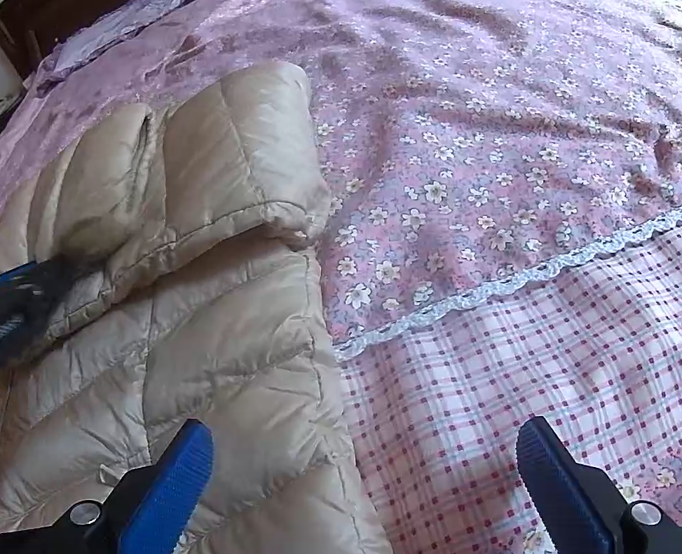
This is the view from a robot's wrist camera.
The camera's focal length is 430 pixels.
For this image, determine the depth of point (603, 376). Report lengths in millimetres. Approximately 128 mm.
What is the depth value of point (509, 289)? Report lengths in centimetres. It's about 16.4 cm away.
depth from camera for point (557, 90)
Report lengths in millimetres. Roughly 245 mm.
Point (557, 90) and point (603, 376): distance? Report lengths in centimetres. About 20.5 cm.
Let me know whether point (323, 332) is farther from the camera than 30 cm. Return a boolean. false
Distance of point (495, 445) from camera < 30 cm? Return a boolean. true
